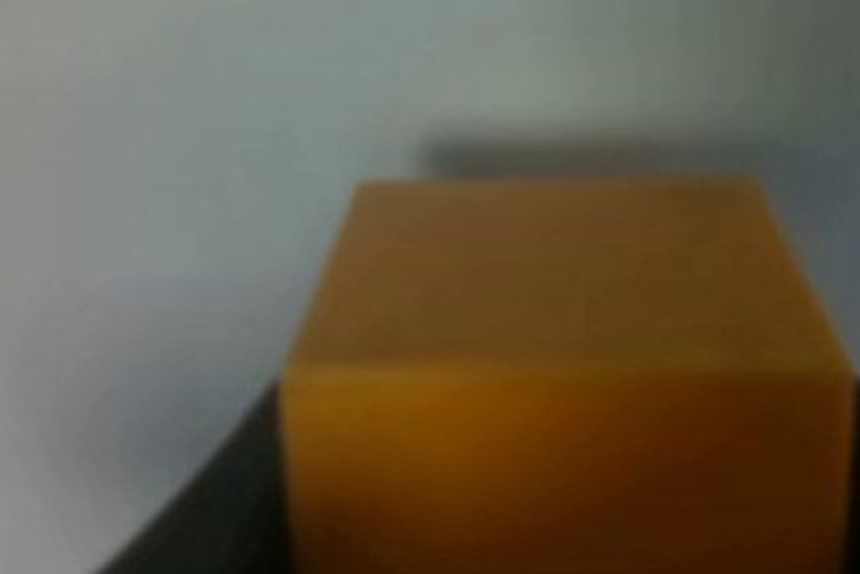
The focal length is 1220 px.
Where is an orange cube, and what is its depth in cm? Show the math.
Pixel: (566, 372)
Endpoints: (283, 385), (852, 385)
Span in pixels = 852 - 283 = 569 px
Physical span ~ 4.6 cm
Depth = focal length * physical span / span in pixels = 1220 * 4.6 / 569 = 9.9 cm
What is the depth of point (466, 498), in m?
0.10
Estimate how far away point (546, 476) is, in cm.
10.1
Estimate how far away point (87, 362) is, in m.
0.15
